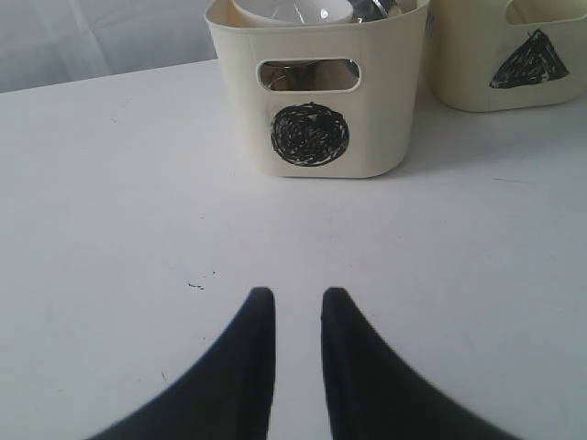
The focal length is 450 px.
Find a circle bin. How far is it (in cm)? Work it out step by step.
Pixel: (335, 128)
Edges: (227, 88), (415, 88)
Apparent size = 415 - 227 = 188 px
Physical size ≈ 15.9 cm
Distance = focal length × physical size / apparent size = 450 × 15.9 / 188 = 38.1 cm
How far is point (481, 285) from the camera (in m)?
0.325
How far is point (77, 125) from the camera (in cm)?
59.9
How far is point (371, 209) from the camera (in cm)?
40.3
